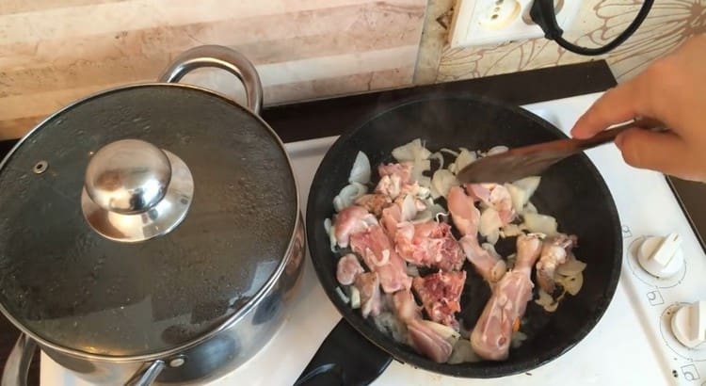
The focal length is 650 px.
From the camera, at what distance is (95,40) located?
2.44ft

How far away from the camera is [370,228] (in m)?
0.79

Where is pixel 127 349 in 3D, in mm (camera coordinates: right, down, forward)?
(-198, 138, 575)

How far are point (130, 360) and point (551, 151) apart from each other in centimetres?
45

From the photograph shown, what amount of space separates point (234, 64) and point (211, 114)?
7cm

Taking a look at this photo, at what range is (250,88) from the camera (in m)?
0.70

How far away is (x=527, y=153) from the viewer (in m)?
0.69

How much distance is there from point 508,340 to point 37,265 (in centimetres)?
50

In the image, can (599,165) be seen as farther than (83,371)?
Yes

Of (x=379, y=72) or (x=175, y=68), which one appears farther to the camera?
(x=379, y=72)

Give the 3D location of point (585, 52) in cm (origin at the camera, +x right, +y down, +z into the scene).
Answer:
(29, -18, 82)

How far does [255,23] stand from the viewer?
0.77 meters

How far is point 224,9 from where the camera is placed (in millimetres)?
740

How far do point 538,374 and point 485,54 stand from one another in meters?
0.44

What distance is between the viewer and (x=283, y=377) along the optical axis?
0.74 m

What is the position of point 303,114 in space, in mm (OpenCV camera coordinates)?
(-69, -110, 910)

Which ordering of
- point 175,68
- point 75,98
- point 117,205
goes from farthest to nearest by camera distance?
point 75,98 → point 175,68 → point 117,205

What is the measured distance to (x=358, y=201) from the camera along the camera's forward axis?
83 cm

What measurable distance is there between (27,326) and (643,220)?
0.71m

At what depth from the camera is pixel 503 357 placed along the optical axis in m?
0.73

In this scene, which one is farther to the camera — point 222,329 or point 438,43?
point 438,43

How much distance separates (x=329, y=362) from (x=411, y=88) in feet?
1.40

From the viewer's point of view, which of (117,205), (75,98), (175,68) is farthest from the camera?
(75,98)
